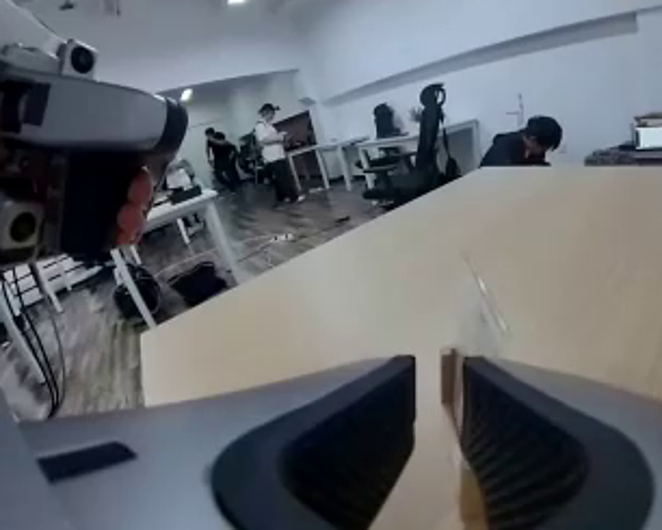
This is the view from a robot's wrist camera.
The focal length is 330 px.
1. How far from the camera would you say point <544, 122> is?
around 60.4in
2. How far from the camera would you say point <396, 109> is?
around 152.6in
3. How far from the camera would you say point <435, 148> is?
around 80.5in
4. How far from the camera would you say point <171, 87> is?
around 169.5in
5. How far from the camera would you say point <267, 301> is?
around 19.7in
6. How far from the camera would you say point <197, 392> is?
around 14.0in
